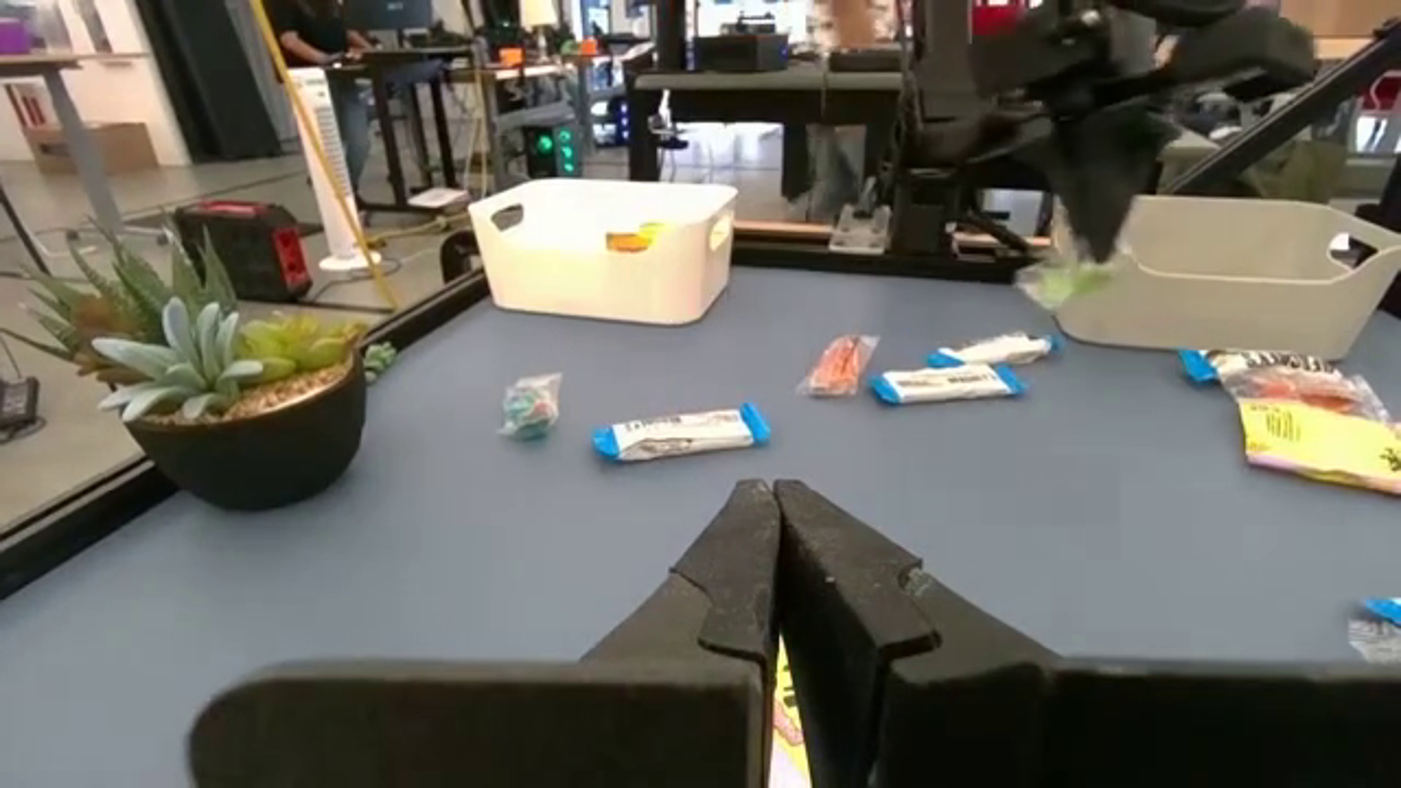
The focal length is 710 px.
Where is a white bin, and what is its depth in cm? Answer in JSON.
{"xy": [541, 222], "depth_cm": 64.1}
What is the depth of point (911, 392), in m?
0.422
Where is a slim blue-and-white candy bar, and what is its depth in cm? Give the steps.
Pixel: (688, 434)
Endpoints: (596, 446), (767, 422)
Apparent span = √((767 - 596)² + (446 - 422)²) = 173 px
Physical span ≈ 9.3 cm
Depth = focal length × physical span / apparent span = 710 × 9.3 / 173 = 38.2 cm
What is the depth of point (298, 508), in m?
0.337
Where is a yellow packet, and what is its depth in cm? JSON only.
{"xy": [1310, 441], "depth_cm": 36.3}
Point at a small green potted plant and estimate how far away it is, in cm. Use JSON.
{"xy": [235, 395], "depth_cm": 29.9}
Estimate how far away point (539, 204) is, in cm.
64.1
